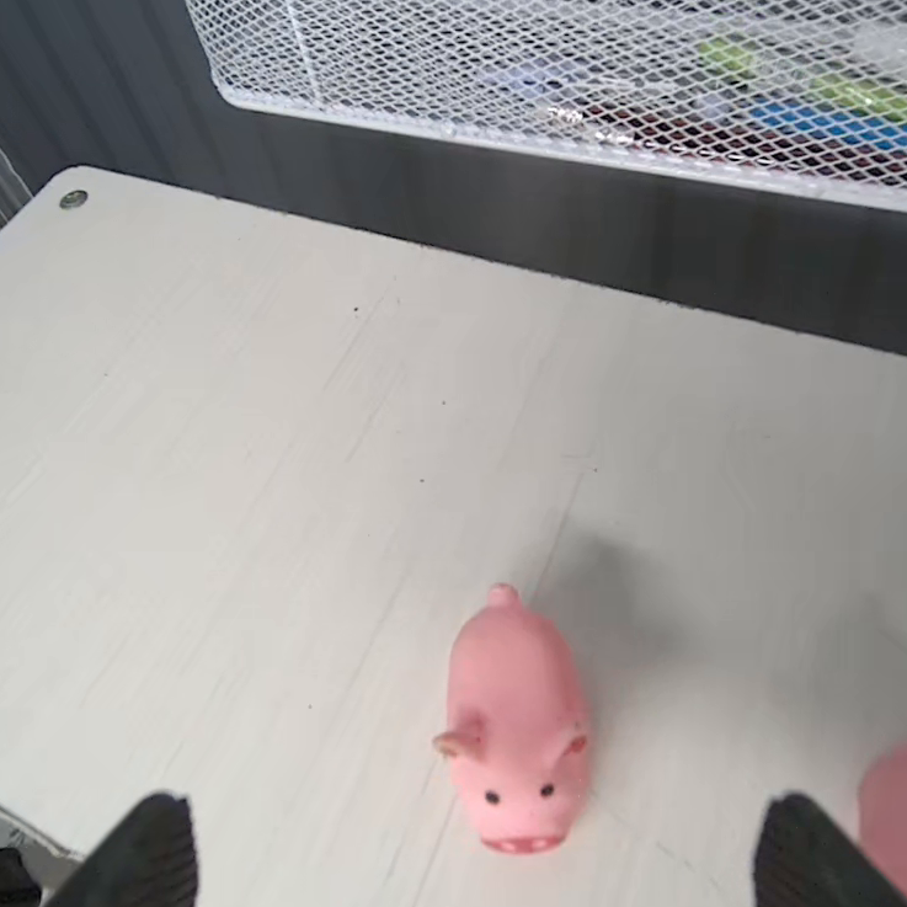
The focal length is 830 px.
true width of the pink pig located at (515, 735)	3.0 cm
camera-to-pink pig located at (515, 735) distance	17.1 cm
